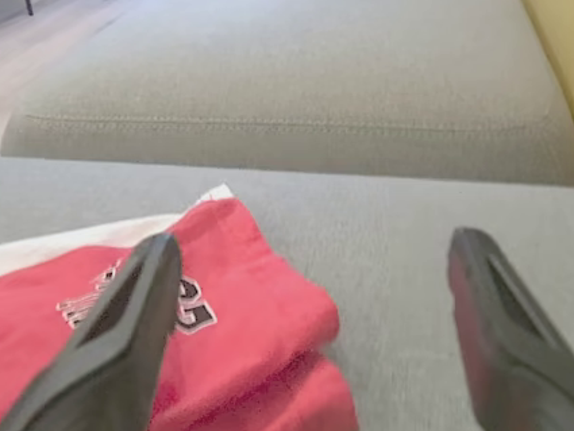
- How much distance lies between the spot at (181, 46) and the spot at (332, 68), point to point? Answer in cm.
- about 17.2 centimetres
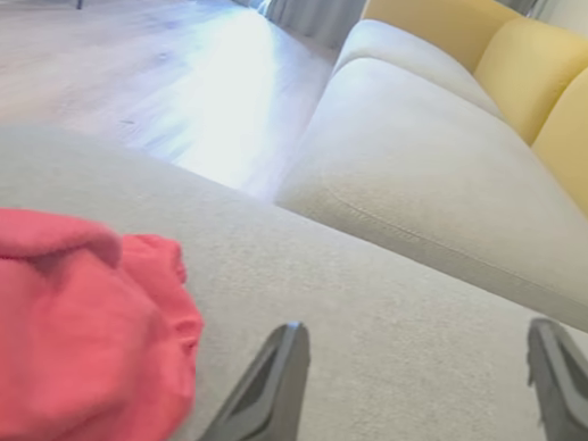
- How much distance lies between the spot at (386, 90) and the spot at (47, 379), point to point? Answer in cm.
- about 111.0 centimetres
